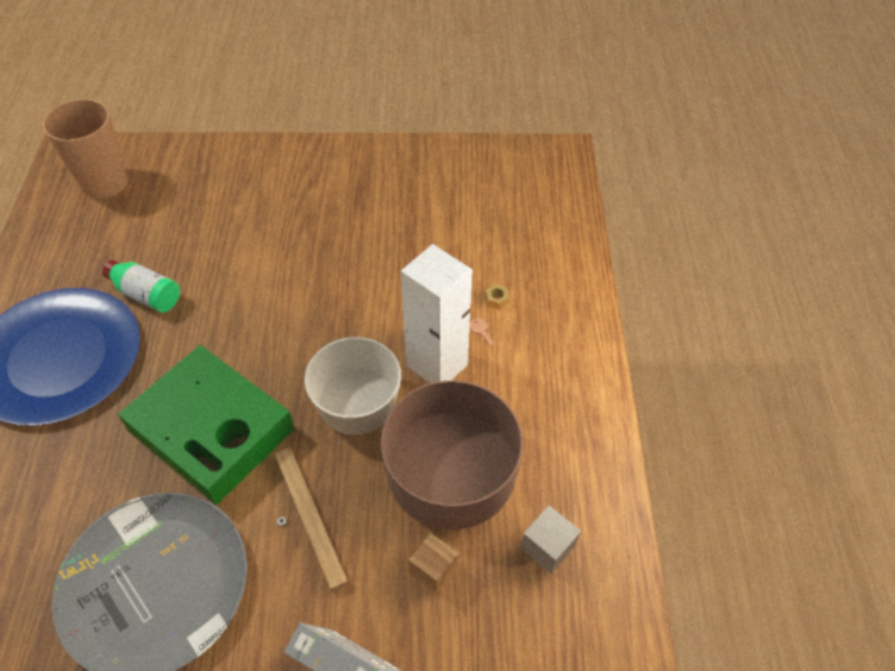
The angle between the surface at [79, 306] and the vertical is 77 deg.
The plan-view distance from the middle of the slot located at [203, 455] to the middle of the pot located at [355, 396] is 21.3 centimeters.
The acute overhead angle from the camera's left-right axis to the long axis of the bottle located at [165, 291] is 28 deg.
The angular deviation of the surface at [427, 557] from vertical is 90 deg.
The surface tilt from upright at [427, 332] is 0 deg.
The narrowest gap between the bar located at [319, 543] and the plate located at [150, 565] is 7.5 centimeters.
